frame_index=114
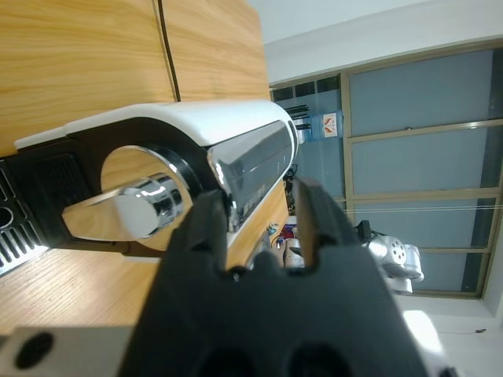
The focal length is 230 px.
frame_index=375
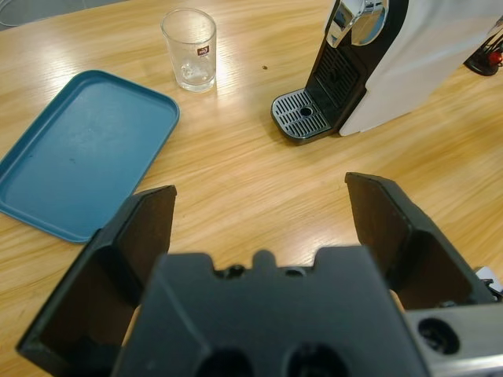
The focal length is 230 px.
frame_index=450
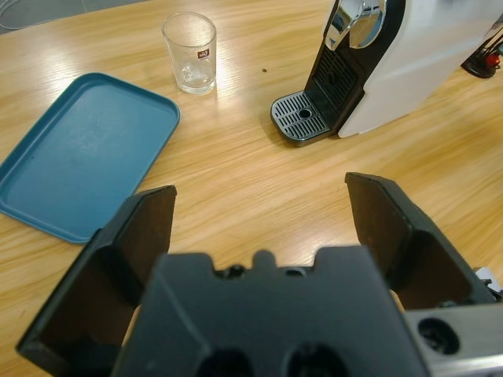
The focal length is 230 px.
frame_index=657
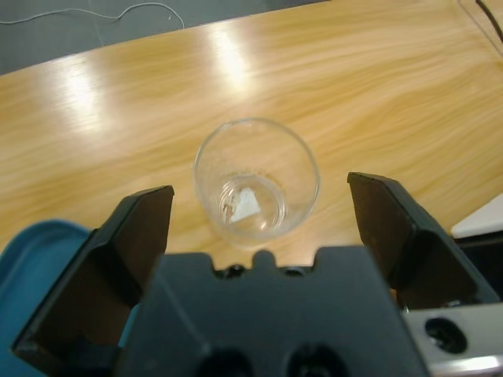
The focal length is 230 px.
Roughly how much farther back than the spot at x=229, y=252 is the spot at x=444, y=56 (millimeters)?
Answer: Approximately 102 millimeters.
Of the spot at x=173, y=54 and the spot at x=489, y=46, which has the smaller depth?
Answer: The spot at x=173, y=54.
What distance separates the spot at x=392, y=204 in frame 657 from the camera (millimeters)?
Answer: Approximately 84 millimeters.
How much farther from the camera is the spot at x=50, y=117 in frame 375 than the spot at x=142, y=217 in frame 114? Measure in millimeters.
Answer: 208 millimeters.
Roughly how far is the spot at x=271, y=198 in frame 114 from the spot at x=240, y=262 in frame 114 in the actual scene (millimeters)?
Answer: Approximately 340 millimeters.
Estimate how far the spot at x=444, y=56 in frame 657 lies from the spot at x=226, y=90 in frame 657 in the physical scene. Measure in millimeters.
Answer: Approximately 293 millimeters.
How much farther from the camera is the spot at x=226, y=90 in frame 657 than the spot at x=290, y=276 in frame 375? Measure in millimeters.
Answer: 193 millimeters.
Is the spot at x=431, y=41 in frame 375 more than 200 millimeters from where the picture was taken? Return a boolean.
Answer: True
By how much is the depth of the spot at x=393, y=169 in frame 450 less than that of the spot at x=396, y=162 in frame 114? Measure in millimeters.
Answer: 1976 millimeters.
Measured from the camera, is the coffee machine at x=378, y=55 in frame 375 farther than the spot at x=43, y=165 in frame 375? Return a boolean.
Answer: False
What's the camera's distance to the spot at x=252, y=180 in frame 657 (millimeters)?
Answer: Approximately 218 millimeters.
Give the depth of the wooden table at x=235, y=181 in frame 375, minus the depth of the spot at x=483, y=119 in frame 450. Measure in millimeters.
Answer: -122 millimeters.
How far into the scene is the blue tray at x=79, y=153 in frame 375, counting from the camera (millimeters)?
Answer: Approximately 316 millimeters.
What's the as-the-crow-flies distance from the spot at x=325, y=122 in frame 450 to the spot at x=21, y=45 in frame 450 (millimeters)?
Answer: Approximately 521 millimeters.
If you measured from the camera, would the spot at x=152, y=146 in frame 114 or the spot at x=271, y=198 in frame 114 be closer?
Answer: The spot at x=152, y=146 in frame 114.
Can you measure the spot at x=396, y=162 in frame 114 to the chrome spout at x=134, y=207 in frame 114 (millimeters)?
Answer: Approximately 2720 millimeters.
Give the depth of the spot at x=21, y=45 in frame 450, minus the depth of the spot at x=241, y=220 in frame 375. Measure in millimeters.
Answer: 52 millimeters.
